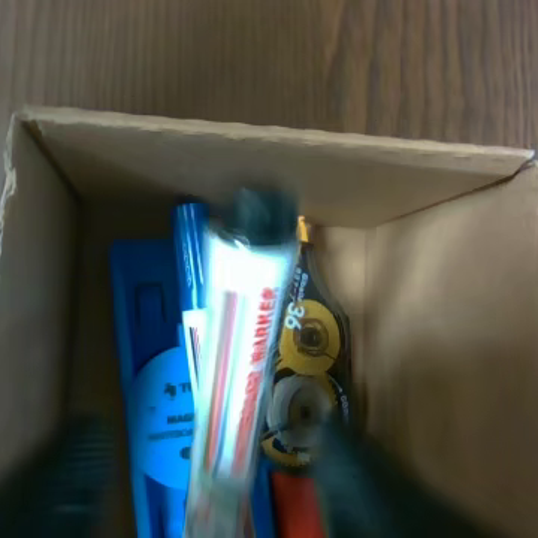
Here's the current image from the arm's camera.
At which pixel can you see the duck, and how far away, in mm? not in view
